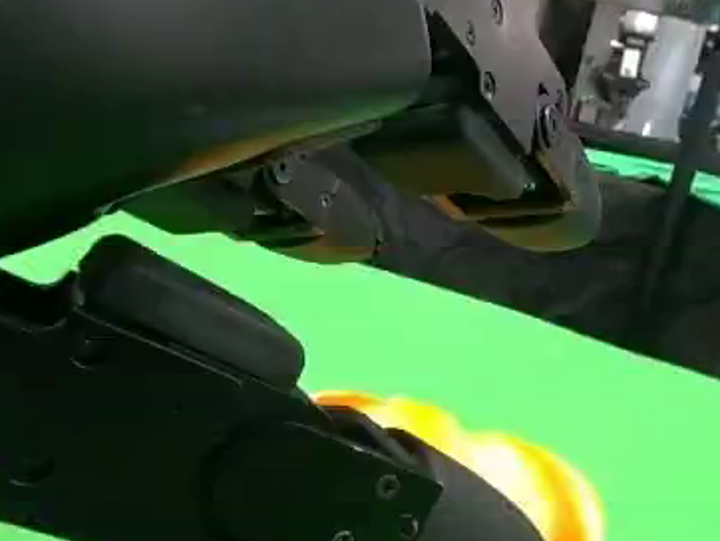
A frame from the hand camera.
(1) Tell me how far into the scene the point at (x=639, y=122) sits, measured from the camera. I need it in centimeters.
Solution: 164.4
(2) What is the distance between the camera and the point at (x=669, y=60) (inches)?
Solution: 61.1
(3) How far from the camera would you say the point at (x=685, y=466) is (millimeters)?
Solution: 334
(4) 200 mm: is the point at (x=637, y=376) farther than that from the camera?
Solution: yes
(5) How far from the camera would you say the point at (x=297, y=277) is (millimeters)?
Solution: 534
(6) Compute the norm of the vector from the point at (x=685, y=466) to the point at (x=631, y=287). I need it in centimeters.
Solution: 59.9
